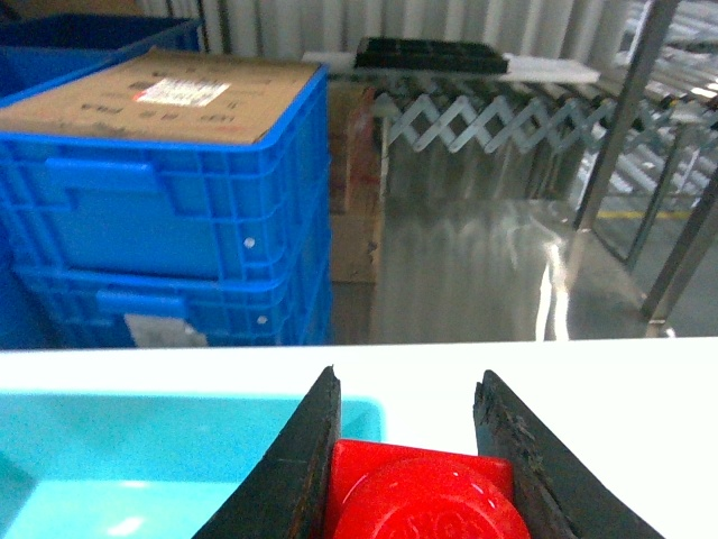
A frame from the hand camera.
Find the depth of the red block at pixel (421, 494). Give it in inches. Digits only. 2.7
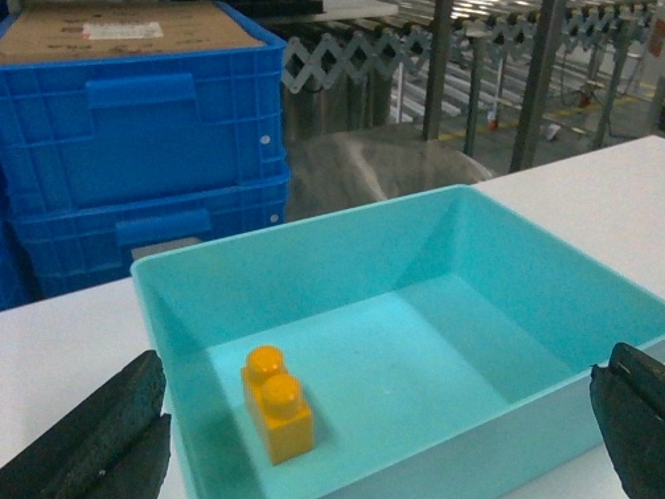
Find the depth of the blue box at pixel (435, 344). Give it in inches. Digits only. 18.9
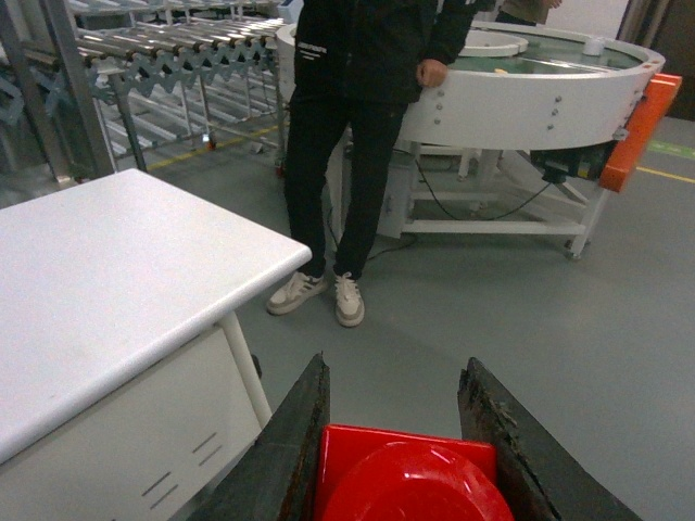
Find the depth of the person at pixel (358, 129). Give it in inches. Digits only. 54.4
